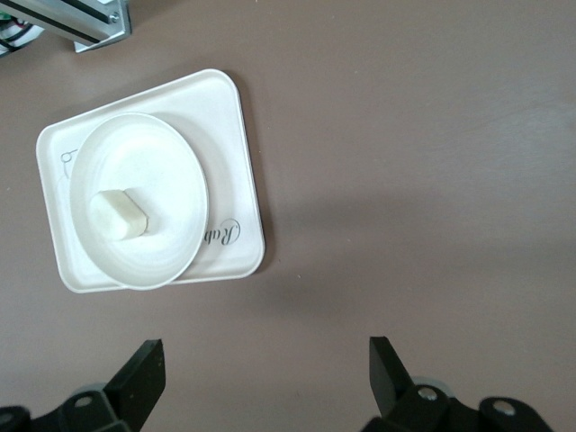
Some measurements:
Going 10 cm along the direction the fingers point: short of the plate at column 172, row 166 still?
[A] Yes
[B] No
[A] Yes
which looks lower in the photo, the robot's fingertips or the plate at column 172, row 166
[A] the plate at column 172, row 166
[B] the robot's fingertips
[B] the robot's fingertips
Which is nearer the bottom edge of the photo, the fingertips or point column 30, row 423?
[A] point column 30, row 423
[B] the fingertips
[A] point column 30, row 423
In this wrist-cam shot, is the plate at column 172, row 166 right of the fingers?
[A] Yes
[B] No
[B] No
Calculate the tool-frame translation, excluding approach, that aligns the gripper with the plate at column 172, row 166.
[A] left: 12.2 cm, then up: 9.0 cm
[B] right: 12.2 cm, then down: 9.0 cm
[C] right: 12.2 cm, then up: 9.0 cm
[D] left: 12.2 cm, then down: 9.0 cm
[A] left: 12.2 cm, then up: 9.0 cm
